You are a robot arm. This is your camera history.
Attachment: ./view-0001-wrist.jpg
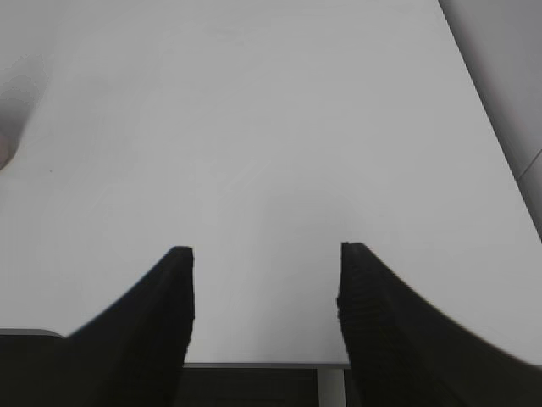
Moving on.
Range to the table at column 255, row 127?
19.1 inches.
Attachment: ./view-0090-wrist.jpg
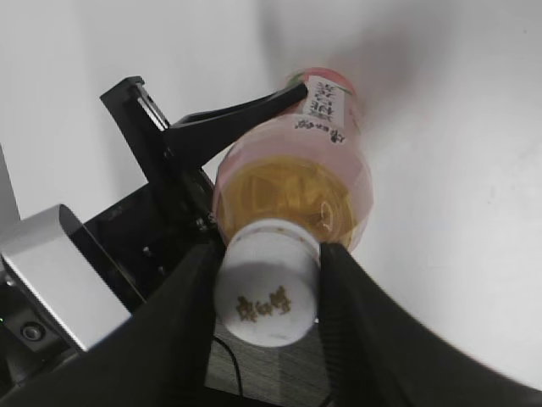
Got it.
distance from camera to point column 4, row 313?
8.6 inches.
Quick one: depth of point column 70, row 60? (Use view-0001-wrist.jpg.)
21.4 inches.
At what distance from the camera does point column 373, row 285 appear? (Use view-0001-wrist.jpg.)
3.6 inches.
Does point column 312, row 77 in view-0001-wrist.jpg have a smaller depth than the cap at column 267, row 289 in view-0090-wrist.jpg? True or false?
False.
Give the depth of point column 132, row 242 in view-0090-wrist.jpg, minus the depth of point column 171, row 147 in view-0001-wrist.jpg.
-10.1 inches.
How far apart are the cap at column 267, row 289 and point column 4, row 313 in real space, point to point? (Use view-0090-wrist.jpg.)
7.1 inches.
